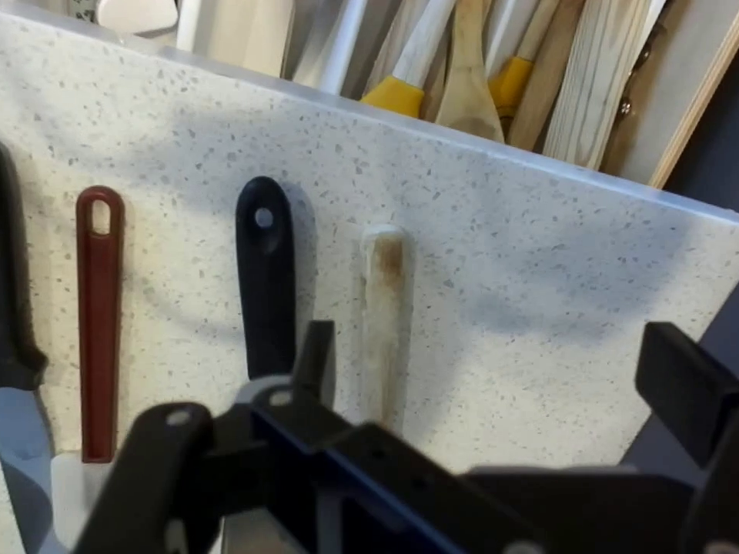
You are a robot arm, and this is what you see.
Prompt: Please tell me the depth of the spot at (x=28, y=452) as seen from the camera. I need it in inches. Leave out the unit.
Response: 12.6

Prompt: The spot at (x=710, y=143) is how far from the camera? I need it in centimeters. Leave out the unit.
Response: 37.8

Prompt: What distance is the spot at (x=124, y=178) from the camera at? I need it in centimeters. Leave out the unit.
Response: 26.1

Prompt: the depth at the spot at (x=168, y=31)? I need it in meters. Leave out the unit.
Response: 0.353

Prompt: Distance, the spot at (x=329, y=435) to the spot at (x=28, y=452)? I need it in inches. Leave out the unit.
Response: 11.7

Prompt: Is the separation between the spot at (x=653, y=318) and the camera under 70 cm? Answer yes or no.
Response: Yes.

